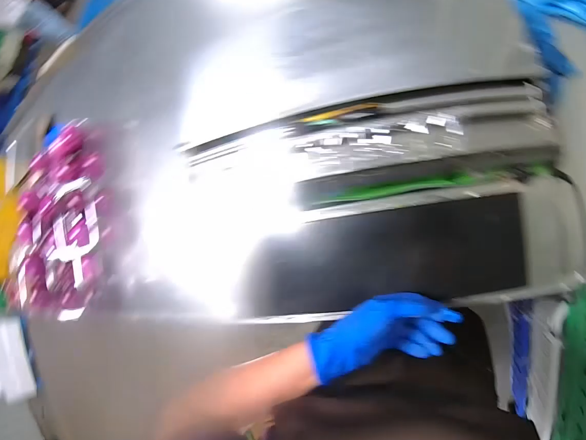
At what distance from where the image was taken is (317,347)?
30.5cm

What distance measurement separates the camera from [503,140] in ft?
0.926

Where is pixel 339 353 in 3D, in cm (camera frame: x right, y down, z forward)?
(4.5, 13.7, 30.3)

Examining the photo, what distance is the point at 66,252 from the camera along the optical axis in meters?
0.680

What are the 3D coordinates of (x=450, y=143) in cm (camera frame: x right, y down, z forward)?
(16.7, -8.6, 30.5)

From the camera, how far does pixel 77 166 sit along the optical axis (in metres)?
0.698

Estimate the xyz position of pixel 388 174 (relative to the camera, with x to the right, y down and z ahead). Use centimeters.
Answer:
(10.7, -5.3, 34.7)

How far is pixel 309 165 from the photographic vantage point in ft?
1.237

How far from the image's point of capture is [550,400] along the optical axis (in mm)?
528

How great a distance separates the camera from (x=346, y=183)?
0.372 meters

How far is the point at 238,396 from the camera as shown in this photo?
0.978 ft

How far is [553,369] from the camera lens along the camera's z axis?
536 mm
